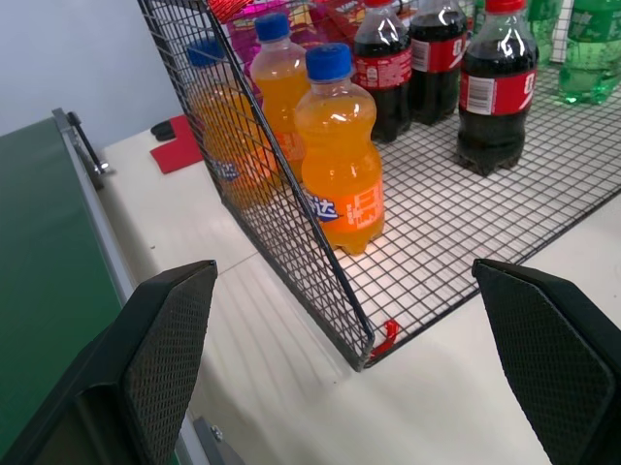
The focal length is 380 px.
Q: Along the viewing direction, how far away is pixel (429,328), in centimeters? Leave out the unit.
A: 25.2
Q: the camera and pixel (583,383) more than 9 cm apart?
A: No.
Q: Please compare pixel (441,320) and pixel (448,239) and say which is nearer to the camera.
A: pixel (441,320)
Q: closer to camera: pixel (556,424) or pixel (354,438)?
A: pixel (556,424)
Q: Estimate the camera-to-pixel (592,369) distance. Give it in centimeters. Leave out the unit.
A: 6.1
